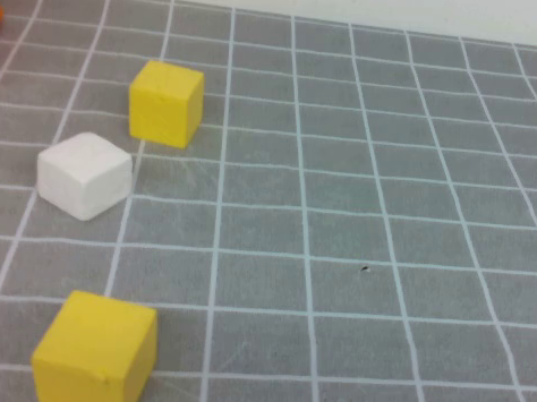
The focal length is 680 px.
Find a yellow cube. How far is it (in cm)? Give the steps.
Pixel: (92, 361)
Opposite edges: (40, 344), (149, 372)
Size in the image = √((149 − 40)² + (372 − 344)²) = 113 px
Physical size ≈ 4.7 cm
Distance = focal length × physical size / size in the image = 680 × 4.7 / 113 = 28.3 cm
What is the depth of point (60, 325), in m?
0.27
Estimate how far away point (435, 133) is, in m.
0.50
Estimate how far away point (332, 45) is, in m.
0.57
